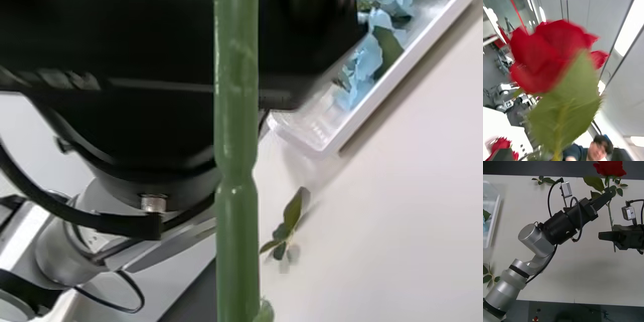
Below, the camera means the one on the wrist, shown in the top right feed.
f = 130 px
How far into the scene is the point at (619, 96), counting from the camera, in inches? 151.4
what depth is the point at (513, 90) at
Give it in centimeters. 198.9
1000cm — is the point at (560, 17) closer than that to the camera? Yes
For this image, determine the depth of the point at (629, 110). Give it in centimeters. 371.8
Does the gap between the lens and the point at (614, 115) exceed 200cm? Yes
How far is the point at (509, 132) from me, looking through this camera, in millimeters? 601
